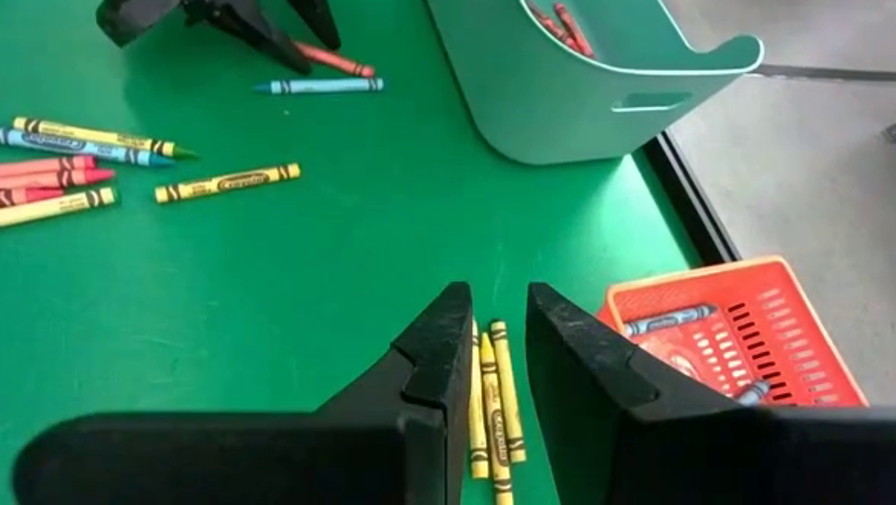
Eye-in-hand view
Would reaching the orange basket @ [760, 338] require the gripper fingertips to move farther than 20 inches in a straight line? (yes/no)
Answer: No
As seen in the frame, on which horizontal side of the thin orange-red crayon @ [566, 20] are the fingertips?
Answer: Left
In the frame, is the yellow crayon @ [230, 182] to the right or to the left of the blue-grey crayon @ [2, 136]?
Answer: Right
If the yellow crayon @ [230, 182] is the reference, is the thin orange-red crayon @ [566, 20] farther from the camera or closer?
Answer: Farther
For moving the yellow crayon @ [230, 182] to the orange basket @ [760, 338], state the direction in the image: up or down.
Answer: Down
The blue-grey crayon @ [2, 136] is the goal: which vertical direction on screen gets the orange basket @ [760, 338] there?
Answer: Up
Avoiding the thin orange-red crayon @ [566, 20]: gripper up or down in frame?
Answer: Down
